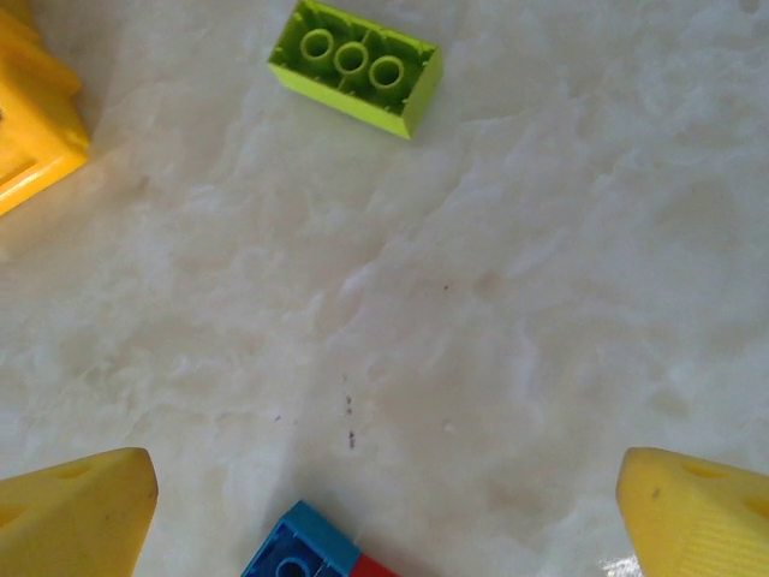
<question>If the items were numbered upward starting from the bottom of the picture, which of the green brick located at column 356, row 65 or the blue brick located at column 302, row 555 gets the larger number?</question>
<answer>the green brick</answer>
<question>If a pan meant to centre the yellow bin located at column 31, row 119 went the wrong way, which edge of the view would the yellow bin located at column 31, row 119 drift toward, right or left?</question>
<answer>left</answer>
